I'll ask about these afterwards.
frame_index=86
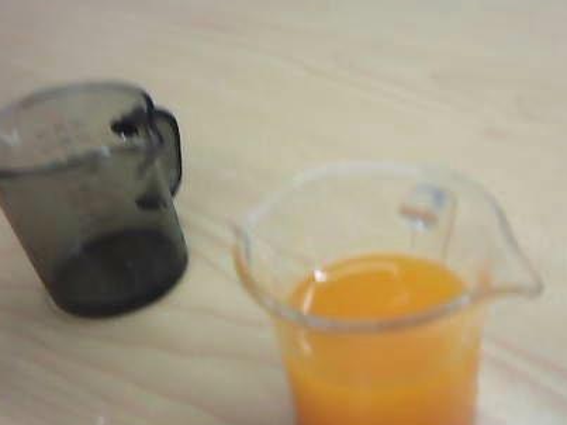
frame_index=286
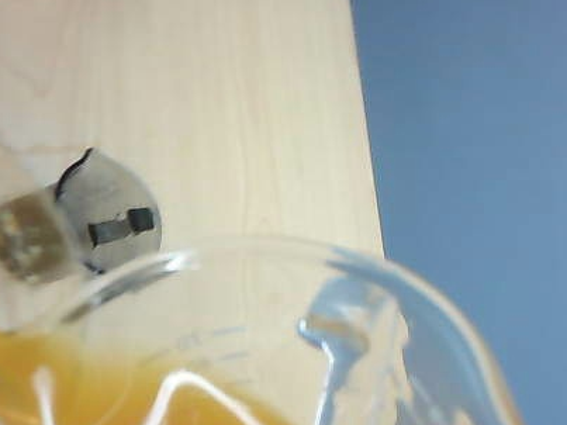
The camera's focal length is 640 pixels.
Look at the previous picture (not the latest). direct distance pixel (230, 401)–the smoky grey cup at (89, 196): 7.2 cm
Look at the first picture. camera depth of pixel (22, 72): 41.5 cm
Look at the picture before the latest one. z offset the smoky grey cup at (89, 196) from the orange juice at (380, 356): 6.0 cm
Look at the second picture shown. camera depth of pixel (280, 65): 58.6 cm
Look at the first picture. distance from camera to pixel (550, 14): 38.1 cm
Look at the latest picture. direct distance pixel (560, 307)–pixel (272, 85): 31.5 cm
